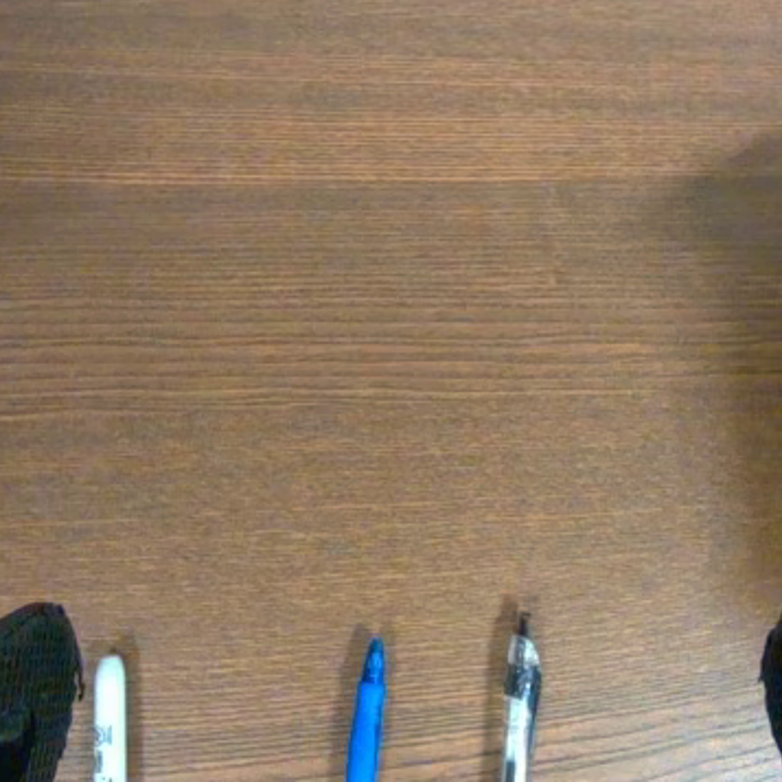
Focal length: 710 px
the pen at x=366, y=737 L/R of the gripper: Left.
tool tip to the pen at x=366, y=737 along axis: 0.117 m.
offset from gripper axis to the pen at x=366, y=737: Left: 0.025 m, down: 0.171 m.
